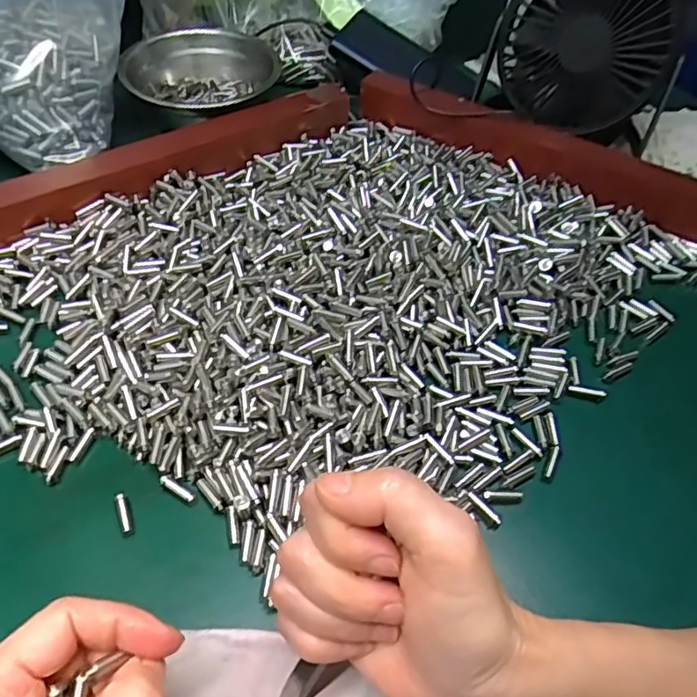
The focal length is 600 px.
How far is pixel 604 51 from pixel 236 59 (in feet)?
0.943

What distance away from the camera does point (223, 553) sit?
0.280 meters

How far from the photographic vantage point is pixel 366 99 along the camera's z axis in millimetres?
518

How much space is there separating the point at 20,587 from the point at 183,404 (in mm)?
114

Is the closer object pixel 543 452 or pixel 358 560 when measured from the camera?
pixel 358 560

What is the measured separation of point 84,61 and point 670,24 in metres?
0.415

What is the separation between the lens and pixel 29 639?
183 millimetres

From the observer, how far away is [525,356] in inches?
14.35

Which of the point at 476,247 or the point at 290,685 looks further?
the point at 476,247

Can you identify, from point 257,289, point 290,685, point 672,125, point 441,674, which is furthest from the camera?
point 672,125

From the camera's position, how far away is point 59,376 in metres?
0.337

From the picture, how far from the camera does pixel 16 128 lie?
41.8 cm

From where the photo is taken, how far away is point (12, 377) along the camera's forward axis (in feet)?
1.102

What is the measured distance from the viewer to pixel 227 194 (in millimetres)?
443

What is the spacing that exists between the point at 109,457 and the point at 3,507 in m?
0.054

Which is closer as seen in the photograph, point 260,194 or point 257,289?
point 257,289

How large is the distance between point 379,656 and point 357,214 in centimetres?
29.2

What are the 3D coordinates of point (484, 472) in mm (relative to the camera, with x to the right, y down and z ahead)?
(70, 64, 312)

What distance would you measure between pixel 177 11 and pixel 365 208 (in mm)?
272

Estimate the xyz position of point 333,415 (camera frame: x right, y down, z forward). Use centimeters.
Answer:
(-0.8, 3.6, 31.4)

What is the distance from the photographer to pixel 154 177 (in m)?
0.429

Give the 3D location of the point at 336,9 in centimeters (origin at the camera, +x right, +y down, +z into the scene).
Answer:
(-1.1, -30.1, 54.8)

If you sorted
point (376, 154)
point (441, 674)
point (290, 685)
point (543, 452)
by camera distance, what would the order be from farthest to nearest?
1. point (376, 154)
2. point (543, 452)
3. point (290, 685)
4. point (441, 674)
